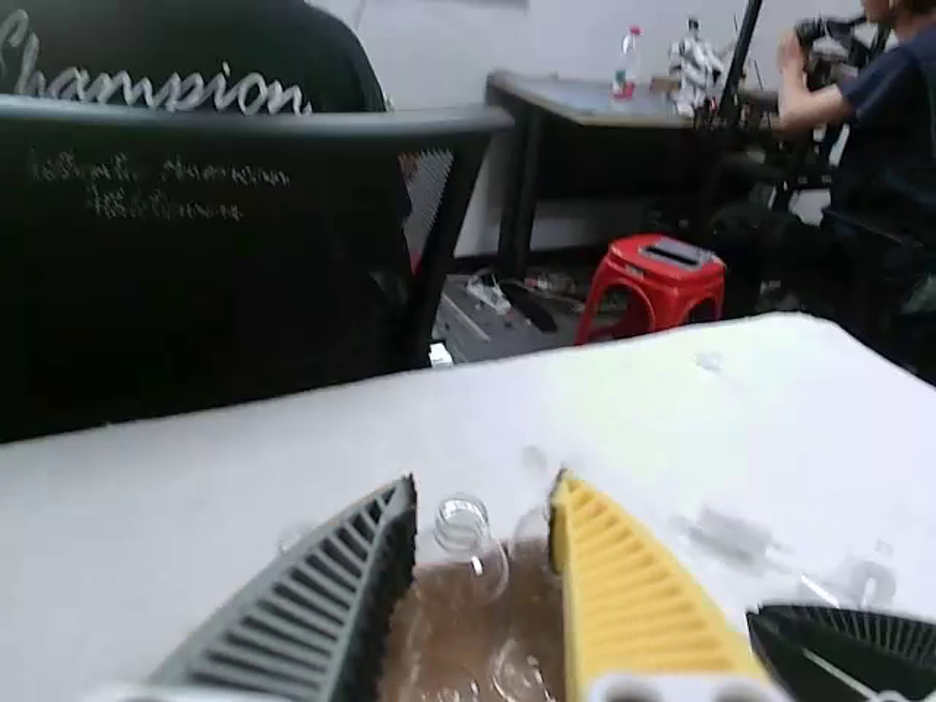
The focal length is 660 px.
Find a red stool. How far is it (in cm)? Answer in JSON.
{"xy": [674, 278], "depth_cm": 153.4}
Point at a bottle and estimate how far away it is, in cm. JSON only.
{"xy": [629, 62], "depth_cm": 190.5}
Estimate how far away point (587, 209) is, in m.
2.346
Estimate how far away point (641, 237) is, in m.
1.746
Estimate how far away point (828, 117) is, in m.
1.529
